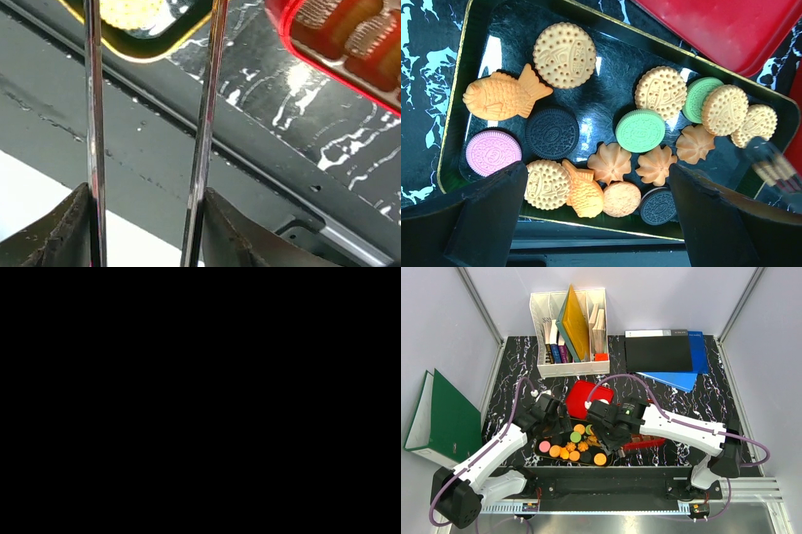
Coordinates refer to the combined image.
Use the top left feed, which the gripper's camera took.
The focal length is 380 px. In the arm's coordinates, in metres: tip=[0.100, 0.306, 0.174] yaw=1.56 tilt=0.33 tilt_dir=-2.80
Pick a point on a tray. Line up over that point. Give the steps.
Tray: at (381, 13)
Going straight down, the gripper lands at: (175, 54)
Offset right in the picture ≈ 0.137 m
Offset up in the picture ≈ 0.034 m
Picture right, in the arm's axes = (cos(yaw), sin(yaw)) = (cos(1.56), sin(1.56)) = (0.011, 1.000)
Picture up, in the arm's axes = (-sin(yaw), cos(yaw)) = (-1.000, 0.011)
Move = offset right × picture right + offset up × picture up = 0.137 × (0.011, 1.000) + 0.034 × (-1.000, 0.011) = (-0.032, 0.137) m
Target = tip + move = (0.100, 0.306) + (-0.032, 0.137) = (0.068, 0.443) m
Length of the move = √((-0.032)² + 0.137²) = 0.141 m
Lined up already (within 0.02 m)? 0.141 ≥ 0.02, so no
